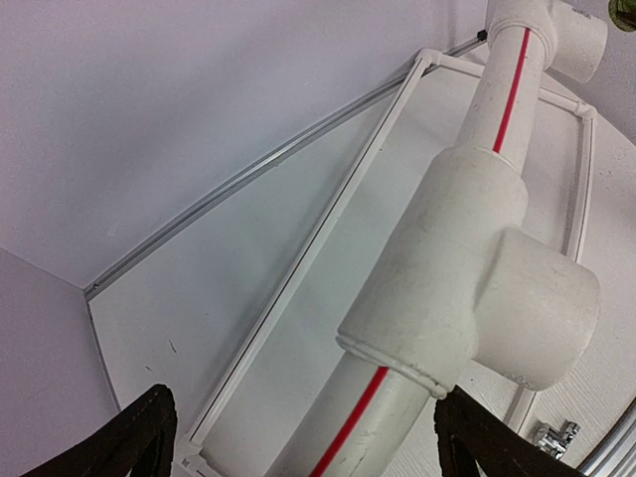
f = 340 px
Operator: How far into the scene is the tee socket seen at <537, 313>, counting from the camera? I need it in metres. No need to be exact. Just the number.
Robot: 0.06
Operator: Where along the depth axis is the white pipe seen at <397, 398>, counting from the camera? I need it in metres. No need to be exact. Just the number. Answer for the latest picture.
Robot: 0.07
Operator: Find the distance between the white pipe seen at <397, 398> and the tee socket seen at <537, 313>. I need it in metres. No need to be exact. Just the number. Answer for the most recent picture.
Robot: 0.04
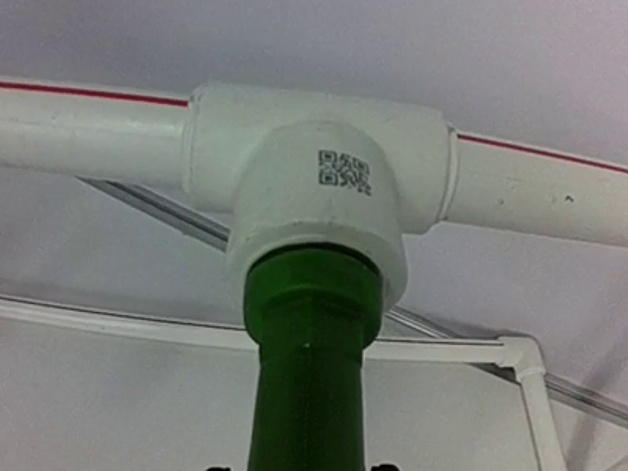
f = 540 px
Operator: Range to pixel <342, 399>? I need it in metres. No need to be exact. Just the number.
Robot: 0.09
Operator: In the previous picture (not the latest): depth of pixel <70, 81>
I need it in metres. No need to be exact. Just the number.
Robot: 0.34
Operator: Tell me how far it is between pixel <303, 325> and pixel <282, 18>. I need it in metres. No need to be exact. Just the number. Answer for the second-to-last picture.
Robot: 0.46
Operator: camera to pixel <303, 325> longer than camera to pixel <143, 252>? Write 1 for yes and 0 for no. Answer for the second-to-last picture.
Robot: 0
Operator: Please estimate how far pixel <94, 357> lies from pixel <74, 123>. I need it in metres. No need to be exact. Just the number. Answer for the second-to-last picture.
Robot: 0.41
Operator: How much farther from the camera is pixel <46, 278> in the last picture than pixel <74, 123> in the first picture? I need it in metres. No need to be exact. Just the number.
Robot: 0.17
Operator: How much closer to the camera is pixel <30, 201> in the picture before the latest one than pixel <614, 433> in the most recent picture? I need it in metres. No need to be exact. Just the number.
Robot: 0.11
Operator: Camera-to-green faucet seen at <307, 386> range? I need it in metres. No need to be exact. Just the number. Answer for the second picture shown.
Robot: 0.09
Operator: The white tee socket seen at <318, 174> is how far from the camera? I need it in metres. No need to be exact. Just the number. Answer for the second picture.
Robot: 0.11
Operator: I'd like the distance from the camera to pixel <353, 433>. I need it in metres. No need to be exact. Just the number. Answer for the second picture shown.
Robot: 0.09
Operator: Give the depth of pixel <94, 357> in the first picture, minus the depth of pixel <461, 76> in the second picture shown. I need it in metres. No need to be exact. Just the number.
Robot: 0.08
